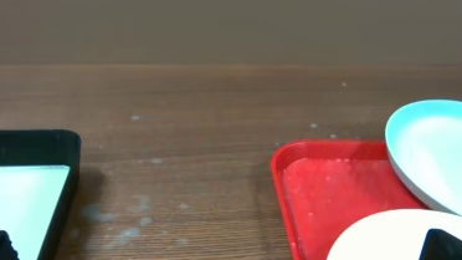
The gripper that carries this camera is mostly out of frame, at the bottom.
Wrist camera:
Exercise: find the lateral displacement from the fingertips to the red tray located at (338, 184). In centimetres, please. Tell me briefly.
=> 11.2 centimetres to the right, roughly.
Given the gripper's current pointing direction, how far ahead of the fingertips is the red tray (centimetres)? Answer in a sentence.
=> That'd be 24.0 centimetres.
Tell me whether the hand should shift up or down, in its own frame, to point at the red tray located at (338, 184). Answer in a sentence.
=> Shift down.
